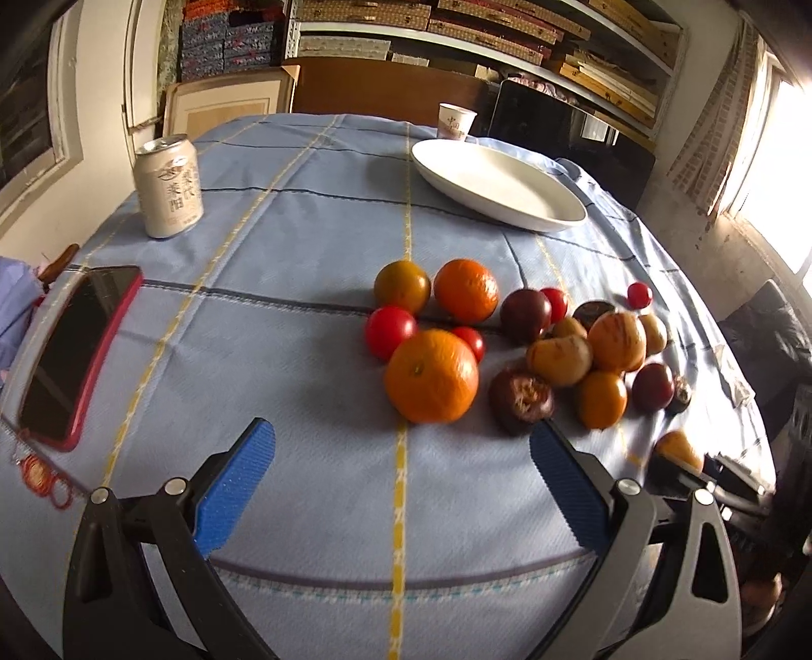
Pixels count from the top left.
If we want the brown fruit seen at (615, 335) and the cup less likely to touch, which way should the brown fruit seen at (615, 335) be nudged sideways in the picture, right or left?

right

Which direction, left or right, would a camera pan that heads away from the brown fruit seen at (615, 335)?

left

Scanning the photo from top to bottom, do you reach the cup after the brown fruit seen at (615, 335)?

no

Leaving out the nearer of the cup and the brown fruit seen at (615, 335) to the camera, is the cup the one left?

yes

